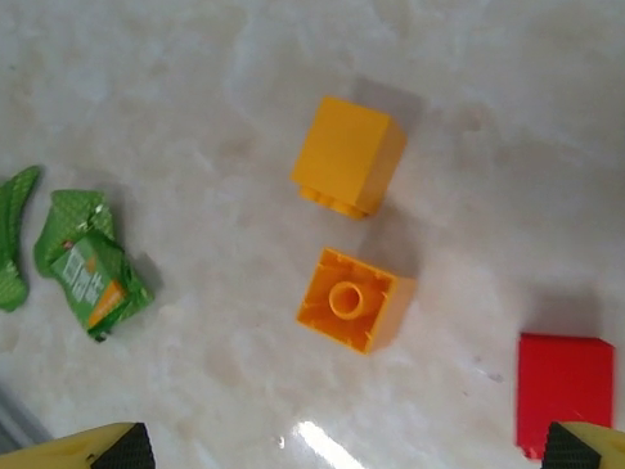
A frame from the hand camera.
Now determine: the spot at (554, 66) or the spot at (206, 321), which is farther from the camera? The spot at (206, 321)
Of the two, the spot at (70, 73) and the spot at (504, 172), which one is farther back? The spot at (70, 73)
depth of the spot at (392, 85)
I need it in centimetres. 23 cm
